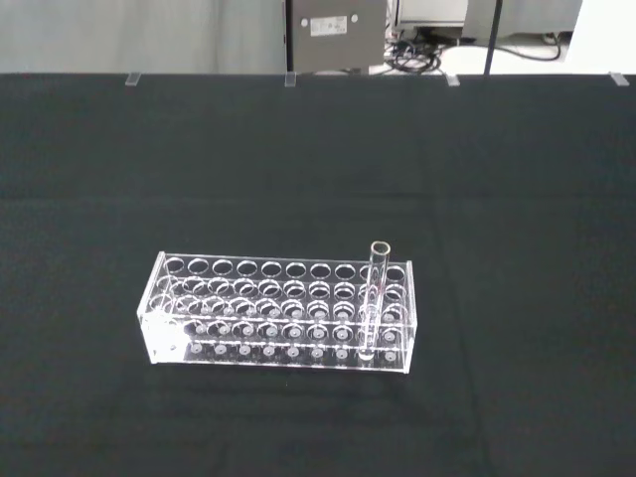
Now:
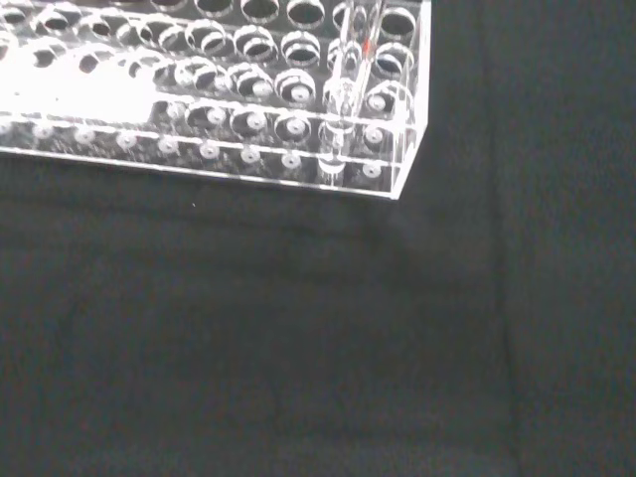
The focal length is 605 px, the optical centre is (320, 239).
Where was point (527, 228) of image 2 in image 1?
[489, 385]
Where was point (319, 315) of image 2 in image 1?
[369, 444]
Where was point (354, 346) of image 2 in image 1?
[392, 462]
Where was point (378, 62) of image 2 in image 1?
[386, 294]
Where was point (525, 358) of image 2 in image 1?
[498, 462]
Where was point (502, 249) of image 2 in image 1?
[475, 399]
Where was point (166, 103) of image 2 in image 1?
[269, 326]
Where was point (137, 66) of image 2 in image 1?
[254, 307]
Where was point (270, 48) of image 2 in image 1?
[327, 291]
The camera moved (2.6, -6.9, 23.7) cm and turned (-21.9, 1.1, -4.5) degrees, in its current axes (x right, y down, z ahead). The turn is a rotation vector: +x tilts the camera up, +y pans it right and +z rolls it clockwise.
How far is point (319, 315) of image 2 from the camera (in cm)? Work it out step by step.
Match in image 1: (369, 444)
Lens distortion: small
With the camera's turn undone = (369, 444) rotated by (21.9, -1.1, 4.5) degrees = (348, 208)
Disparity in y = 208 - 315 = -107 px
Pixels from centre = 208 - 239 = -31 px
Depth = (focal length * move down - pixels from centre * move ahead) / disparity = (605 * (-6.9) - (-31) * 23.7) / (-107) = (-4174.5 - (-734.7)) / (-107) = -3439.8 / (-107) = 32.1 cm
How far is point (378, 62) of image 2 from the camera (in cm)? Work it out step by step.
Match in image 1: (386, 294)
Lens distortion: small
With the camera's turn undone = (386, 294) rotated by (21.9, -1.1, 4.5) degrees = (381, 63)
Disparity in x = 381 - 378 = 3 px, too small to triangulate
Depth by eye: about 32.4 cm
